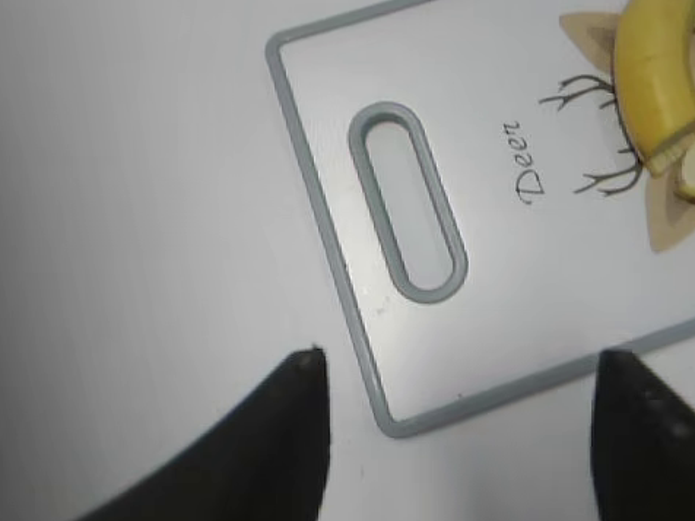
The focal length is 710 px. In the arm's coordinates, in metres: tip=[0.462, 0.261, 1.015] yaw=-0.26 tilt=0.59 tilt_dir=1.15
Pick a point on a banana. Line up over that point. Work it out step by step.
Banana: pixel (657, 97)
Going straight down, the gripper lands at: (402, 390)
Offset right in the image ~ 0.116 m
Offset up in the image ~ 0.140 m
Image right, in the arm's axes = (cos(yaw), sin(yaw)) = (cos(-0.26), sin(-0.26)) = (0.966, -0.257)
Image up, in the arm's axes = (-sin(yaw), cos(yaw)) = (0.257, 0.966)
Move = offset right * image right + offset up * image up = 0.116 * (0.966, -0.257) + 0.140 * (0.257, 0.966) = (0.148, 0.105) m
Target = tip + move = (0.462, 0.261) + (0.148, 0.105) = (0.610, 0.366) m
Length of the move = sqrt(0.148**2 + 0.105**2) = 0.181 m
Lined up before the move (within 0.02 m)? 0.181 >= 0.02, so no
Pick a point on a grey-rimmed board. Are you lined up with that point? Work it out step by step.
Grey-rimmed board: pixel (336, 191)
Going straight down, the gripper lands at: (402, 390)
Offset right in the image ~ -0.037 m
Offset up in the image ~ 0.097 m
Image right, in the arm's axes = (cos(yaw), sin(yaw)) = (cos(-0.26), sin(-0.26)) = (0.966, -0.257)
Image up, in the arm's axes = (-sin(yaw), cos(yaw)) = (0.257, 0.966)
Move = offset right * image right + offset up * image up = -0.037 * (0.966, -0.257) + 0.097 * (0.257, 0.966) = (-0.011, 0.103) m
Target = tip + move = (0.462, 0.261) + (-0.011, 0.103) = (0.451, 0.364) m
Length of the move = sqrt((-0.011)**2 + 0.103**2) = 0.104 m
Lined up (within 0.02 m)? 0.104 >= 0.02, so no
